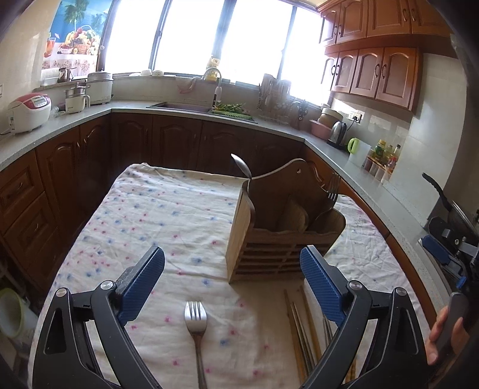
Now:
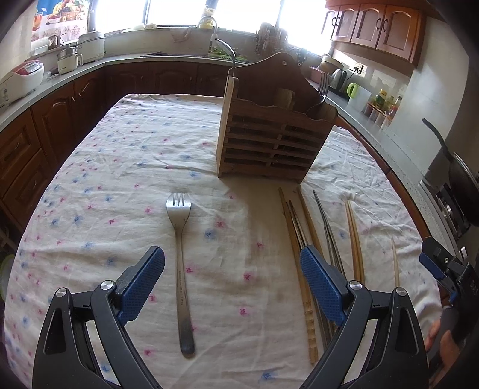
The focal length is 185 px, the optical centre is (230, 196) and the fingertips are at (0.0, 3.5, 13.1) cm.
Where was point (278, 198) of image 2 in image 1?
[283, 301]
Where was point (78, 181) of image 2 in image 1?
[92, 276]
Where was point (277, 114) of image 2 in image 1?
[288, 238]
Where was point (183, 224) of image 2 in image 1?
[201, 335]
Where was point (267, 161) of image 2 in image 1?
[275, 270]
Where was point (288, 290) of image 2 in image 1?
[288, 378]
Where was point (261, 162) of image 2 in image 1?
[269, 271]
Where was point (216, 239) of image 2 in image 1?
[229, 346]
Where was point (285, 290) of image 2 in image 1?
[286, 379]
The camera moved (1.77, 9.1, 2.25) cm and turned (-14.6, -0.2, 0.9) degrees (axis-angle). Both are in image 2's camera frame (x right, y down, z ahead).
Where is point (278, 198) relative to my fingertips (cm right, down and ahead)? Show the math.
In image 1: (283, 301)
Lens distortion: too large to triangulate
Depth by eye ≈ 25.8 cm
Right of the camera ≈ 6.9 cm
Down from the camera ≈ 0.3 cm
Offset = (right, down, depth) − fingertips = (6.9, 0.3, 25.8) − (0.0, 3.5, 13.1) = (6.9, -3.2, 12.7) cm
Between the fingers? no
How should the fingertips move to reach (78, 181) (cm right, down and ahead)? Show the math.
In image 1: (92, 276)
Lens distortion: too large to triangulate
Depth by eye ≈ 20.3 cm
Right of the camera ≈ -22.2 cm
Down from the camera ≈ -2.2 cm
Offset = (right, down, depth) − fingertips = (-22.2, -2.2, 20.3) − (0.0, 3.5, 13.1) = (-22.2, -5.7, 7.2) cm
Between the fingers? no
